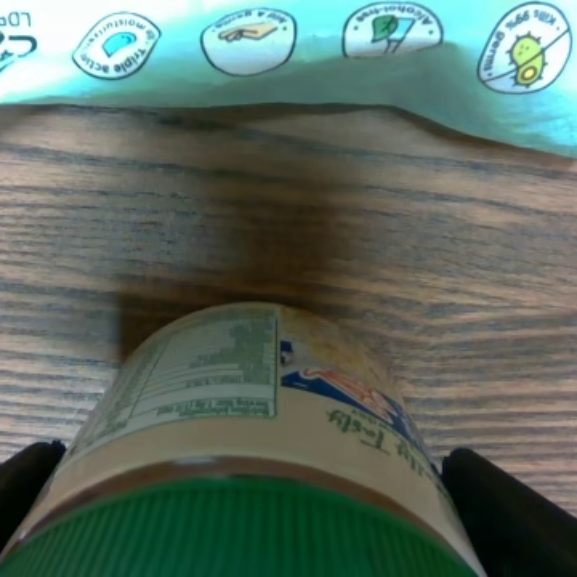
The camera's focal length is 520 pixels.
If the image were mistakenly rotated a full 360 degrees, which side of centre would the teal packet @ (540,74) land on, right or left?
right
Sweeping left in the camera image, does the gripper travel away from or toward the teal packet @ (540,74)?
away from
